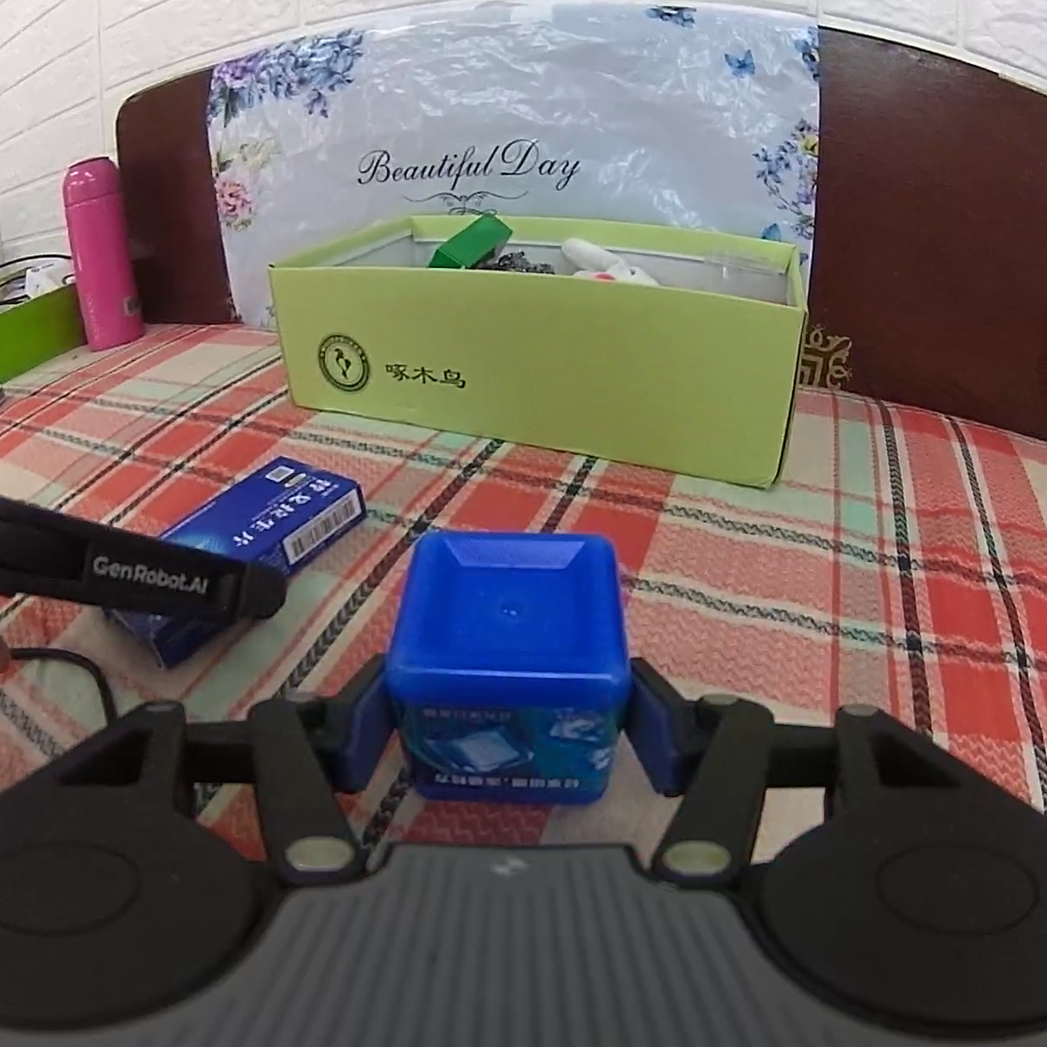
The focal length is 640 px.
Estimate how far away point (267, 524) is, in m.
0.241
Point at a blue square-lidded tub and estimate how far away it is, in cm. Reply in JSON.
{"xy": [515, 637], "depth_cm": 11.8}
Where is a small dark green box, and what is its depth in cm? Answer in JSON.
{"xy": [472, 244], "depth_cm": 31.6}
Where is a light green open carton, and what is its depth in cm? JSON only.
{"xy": [549, 387], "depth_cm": 29.7}
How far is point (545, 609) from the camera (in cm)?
12.5
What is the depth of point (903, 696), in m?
0.182
